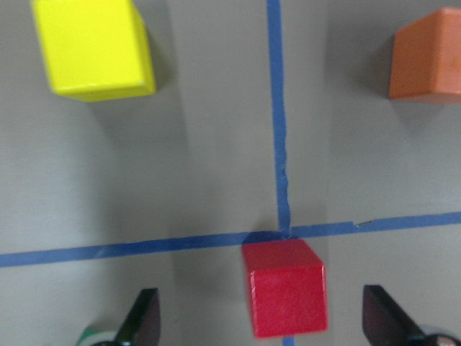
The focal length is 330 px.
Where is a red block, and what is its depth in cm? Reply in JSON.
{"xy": [285, 273], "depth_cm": 20.8}
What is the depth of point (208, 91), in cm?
23.4
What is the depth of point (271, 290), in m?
0.209
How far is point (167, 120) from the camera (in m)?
0.235
